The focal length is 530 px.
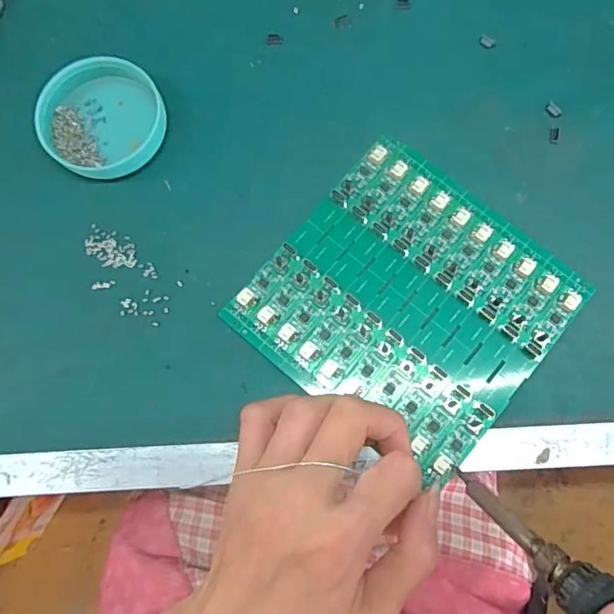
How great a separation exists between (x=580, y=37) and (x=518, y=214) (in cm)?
11.5

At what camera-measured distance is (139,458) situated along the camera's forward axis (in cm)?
26.9

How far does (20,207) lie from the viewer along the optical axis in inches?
11.94

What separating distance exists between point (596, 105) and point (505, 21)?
2.85 inches

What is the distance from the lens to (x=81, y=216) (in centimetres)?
30.1

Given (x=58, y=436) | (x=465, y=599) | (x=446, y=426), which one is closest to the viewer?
(x=446, y=426)

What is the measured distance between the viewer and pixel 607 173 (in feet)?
0.905

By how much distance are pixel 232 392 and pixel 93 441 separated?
0.073 m

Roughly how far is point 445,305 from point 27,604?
1.150m

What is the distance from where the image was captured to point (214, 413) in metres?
0.274

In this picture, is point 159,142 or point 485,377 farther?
point 159,142

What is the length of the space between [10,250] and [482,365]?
25.3 centimetres

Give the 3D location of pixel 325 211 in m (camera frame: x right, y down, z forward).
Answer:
(0.011, -0.051, 0.287)

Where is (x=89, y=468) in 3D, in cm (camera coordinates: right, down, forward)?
(-10.4, 7.9, 27.0)

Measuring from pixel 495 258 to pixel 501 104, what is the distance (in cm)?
9.1

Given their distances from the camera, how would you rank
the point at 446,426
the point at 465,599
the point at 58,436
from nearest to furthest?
the point at 446,426 → the point at 58,436 → the point at 465,599

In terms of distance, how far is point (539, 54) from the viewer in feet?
0.965

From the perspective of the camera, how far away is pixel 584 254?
0.879ft

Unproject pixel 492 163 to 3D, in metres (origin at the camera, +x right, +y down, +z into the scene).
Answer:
(0.103, -0.079, 0.287)

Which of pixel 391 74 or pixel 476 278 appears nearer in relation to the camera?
pixel 476 278

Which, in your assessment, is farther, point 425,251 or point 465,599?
point 465,599

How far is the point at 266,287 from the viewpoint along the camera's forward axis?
280 mm

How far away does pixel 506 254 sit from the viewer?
26.6 cm
